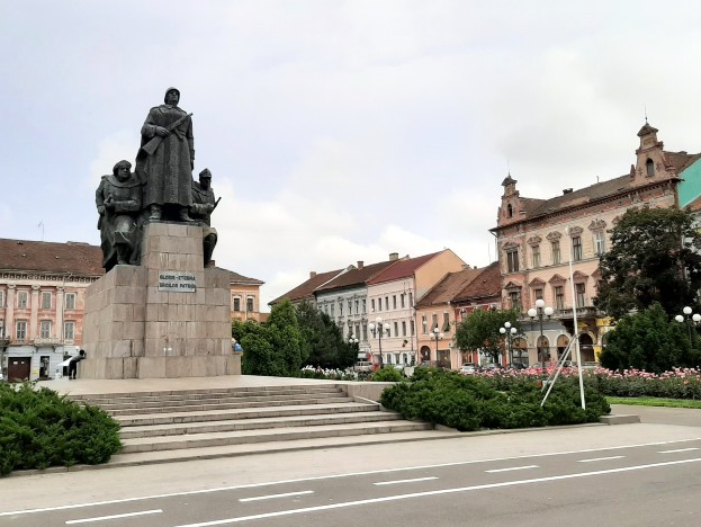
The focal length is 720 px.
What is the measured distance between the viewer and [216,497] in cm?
838

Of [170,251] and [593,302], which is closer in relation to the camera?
[170,251]

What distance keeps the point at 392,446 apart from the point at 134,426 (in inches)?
183

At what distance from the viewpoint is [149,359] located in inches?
736

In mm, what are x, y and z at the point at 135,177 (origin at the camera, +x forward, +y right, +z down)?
(20740, -6330, -2534)

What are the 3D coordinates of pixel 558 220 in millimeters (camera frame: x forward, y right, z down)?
(61115, 17456, -3645)

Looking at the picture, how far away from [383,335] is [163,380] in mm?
59127

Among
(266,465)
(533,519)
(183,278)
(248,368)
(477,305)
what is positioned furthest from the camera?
(477,305)

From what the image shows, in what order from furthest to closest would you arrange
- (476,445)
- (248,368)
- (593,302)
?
(593,302)
(248,368)
(476,445)

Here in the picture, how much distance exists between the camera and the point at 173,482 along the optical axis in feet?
31.0

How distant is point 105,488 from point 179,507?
1.76 m

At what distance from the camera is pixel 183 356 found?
19287 mm

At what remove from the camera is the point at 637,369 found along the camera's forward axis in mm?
30853

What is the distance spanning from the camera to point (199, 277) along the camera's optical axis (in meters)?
20.0

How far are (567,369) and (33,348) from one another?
50.8 meters

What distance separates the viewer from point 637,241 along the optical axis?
47.5m

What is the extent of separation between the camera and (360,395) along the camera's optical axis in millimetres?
16382

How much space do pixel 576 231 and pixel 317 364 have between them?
2409 cm

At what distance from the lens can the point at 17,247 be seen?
69885 millimetres

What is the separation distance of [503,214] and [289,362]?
35.0 metres

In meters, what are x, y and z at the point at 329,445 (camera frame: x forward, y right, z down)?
(12.73, -0.39, 3.23)

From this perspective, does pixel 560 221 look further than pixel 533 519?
Yes

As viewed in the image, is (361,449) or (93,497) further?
(361,449)
